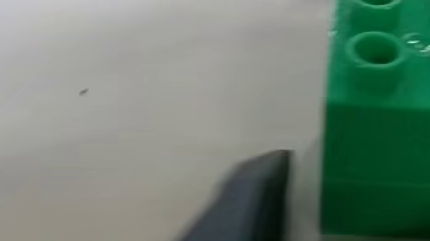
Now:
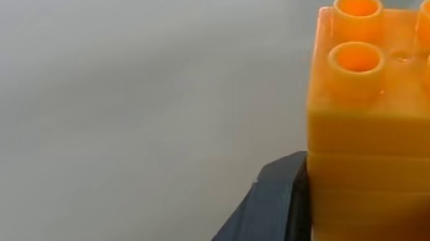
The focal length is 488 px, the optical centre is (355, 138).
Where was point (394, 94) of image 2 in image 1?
moved
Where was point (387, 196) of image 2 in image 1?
moved
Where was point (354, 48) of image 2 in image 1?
moved
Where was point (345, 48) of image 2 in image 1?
moved
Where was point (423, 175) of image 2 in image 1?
moved
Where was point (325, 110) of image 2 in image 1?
moved
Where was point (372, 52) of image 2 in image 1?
moved
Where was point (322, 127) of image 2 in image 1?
moved
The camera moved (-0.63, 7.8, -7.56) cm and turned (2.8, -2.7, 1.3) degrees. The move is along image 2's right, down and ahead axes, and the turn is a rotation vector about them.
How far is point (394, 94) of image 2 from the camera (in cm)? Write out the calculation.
Same point in image 1: it moved, so can't triangulate
Depth ≈ 8.2 cm
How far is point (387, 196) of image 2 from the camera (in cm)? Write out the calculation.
Same point in image 1: it moved, so can't triangulate
Depth ≈ 9.2 cm
